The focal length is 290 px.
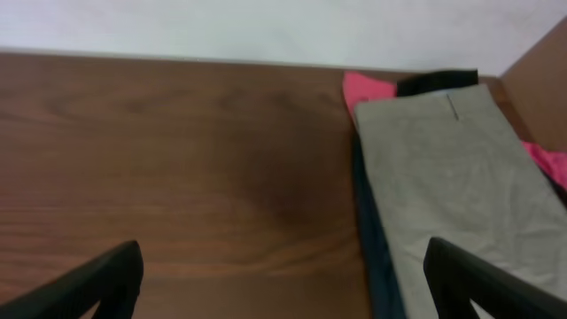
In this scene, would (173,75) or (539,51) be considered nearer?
(173,75)

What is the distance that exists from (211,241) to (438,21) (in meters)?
0.46

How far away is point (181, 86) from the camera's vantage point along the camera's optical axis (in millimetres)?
444

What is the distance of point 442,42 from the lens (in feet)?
1.57

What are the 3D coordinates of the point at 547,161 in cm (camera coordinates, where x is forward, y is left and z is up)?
(44.2, -41.4, -0.5)

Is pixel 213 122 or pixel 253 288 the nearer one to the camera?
pixel 253 288

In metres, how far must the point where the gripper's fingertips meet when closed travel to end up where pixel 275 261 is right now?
0.26

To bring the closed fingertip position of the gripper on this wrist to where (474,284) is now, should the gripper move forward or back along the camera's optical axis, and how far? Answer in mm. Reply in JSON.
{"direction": "back", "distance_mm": 23}

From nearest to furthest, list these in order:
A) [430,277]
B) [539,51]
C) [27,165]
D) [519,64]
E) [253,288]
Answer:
1. [430,277]
2. [253,288]
3. [27,165]
4. [539,51]
5. [519,64]

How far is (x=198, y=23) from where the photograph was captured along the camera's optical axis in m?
0.41

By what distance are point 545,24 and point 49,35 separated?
766 millimetres

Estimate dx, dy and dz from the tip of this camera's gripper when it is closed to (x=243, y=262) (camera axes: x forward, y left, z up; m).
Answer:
(0.243, 0.044, -0.088)

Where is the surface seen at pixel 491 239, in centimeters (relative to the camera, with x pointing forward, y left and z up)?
(35.1, -26.0, -10.0)

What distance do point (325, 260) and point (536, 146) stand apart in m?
0.40

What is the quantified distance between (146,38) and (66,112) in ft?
0.50

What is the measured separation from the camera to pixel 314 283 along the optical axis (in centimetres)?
33.8

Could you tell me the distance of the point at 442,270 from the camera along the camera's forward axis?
0.09 m

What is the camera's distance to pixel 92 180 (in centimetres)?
35.6

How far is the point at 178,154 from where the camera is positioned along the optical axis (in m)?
0.39

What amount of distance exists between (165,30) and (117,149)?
0.18m

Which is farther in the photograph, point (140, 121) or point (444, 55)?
point (444, 55)

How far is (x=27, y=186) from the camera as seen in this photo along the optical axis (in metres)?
0.34

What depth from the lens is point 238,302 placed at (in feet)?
1.04

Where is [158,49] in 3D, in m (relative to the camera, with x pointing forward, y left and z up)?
(0.444, 0.191, 0.170)

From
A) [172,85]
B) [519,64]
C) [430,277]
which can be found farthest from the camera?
[519,64]

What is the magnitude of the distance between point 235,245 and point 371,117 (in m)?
0.26

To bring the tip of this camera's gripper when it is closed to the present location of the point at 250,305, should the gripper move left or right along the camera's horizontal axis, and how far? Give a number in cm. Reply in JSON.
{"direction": "left", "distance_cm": 3.4}
